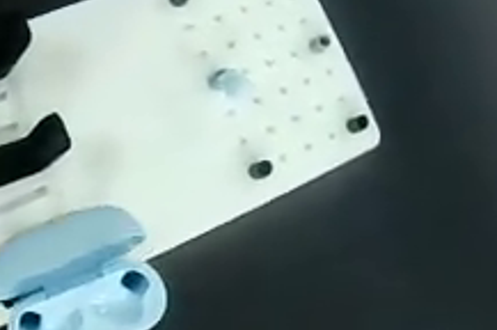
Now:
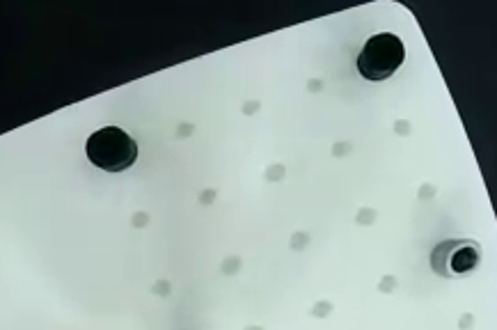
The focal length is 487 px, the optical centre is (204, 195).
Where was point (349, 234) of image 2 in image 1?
[276, 35]
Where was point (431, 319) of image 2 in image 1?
[314, 70]
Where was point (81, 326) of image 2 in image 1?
[168, 72]
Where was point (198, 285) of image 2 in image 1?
[218, 52]
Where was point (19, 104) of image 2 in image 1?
out of view
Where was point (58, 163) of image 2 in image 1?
[149, 3]
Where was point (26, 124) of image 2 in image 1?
out of view
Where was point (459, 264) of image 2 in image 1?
[322, 45]
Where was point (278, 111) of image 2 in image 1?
out of view
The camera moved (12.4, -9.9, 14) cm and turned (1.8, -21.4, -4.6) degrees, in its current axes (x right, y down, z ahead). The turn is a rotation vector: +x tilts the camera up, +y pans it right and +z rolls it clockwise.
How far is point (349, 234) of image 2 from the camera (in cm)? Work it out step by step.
In image 1: (276, 35)
Lens distortion: too large to triangulate
Depth ≈ 12.8 cm
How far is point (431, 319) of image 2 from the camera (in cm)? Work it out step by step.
In image 1: (314, 70)
Lens distortion: too large to triangulate
Depth ≈ 12.4 cm
